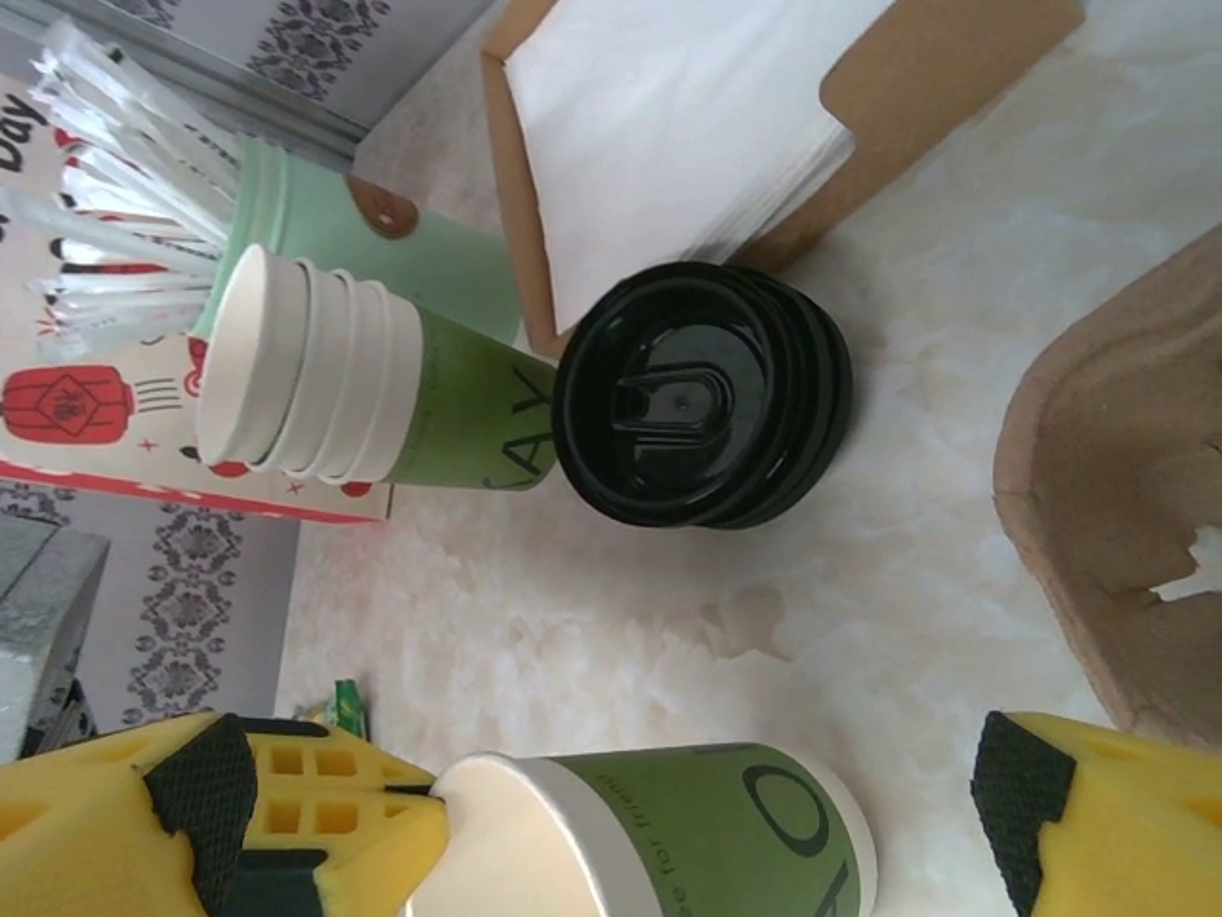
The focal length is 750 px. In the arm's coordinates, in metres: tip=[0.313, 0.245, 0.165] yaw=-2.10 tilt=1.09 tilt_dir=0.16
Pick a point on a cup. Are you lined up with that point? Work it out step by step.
Cup: at (745, 841)
Where the gripper would land if it went straight down: (1088, 720)
Gap right in the image ≈ -0.054 m
Gap up in the image ≈ -0.026 m
Image right, in the arm's axes = (cos(yaw), sin(yaw)) = (cos(-2.10), sin(-2.10)) = (-0.505, -0.863)
Image up, in the arm's axes = (-sin(yaw), cos(yaw)) = (0.863, -0.505)
Move = gap right · image right + gap up · image up = -0.054 · (-0.505, -0.863) + (-0.026) · (0.863, -0.505) = (0.005, 0.060) m
Goal = tip + move = (0.313, 0.245) + (0.005, 0.060) = (0.318, 0.305) m
Distance to move = √(0.005² + 0.060²) = 0.060 m
Lined up (within 0.02 m)? 0.060 ≥ 0.02, so no
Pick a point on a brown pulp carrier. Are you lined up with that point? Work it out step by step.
Brown pulp carrier: at (1127, 478)
Where the gripper would land if it went straight down: (1088, 720)
Gap right in the image ≈ 0.024 m
Gap up in the image ≈ 0.054 m
Image right, in the arm's axes = (cos(yaw), sin(yaw)) = (cos(-2.10), sin(-2.10)) = (-0.505, -0.863)
Image up, in the arm's axes = (-sin(yaw), cos(yaw)) = (0.863, -0.505)
Move = gap right · image right + gap up · image up = 0.024 · (-0.505, -0.863) + 0.054 · (0.863, -0.505) = (0.034, -0.048) m
Goal = tip + move = (0.313, 0.245) + (0.034, -0.048) = (0.347, 0.197) m
Distance to move = √(0.034² + (-0.048)²) = 0.059 m
Lined up (within 0.02 m)? 0.059 ≥ 0.02, so no
